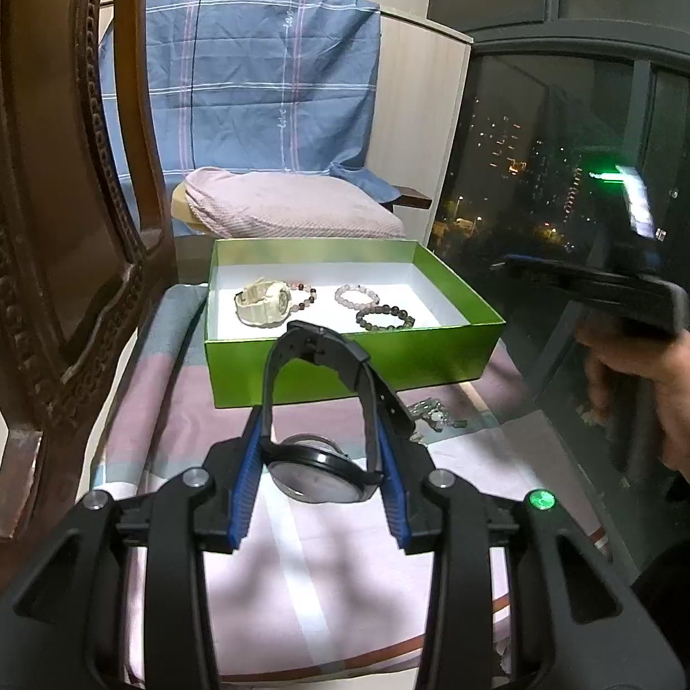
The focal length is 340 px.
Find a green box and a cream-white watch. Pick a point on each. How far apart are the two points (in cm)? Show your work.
Green box: pixel (420, 356), depth ≈ 29.3 cm
Cream-white watch: pixel (265, 301), depth ≈ 36.1 cm
Difference in the image plane ≈ 15.5 cm
Depth difference = 36.1 − 29.3 = 6.8 cm
Total distance = √(difference in the image plane² + depth difference²) = √(15.5² + 6.8²) = 16.9 cm
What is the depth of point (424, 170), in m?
1.156
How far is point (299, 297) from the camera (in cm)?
43.5
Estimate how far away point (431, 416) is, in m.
0.284
